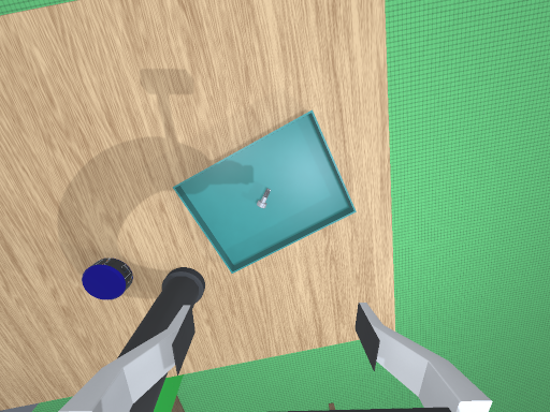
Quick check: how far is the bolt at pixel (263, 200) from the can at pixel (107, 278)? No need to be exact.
14 in.
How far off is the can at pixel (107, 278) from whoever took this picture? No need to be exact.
17 in.
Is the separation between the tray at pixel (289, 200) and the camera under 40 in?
Yep.
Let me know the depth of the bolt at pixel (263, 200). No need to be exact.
17 in.
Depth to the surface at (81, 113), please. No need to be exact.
15 in.
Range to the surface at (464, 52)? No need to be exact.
45 in.
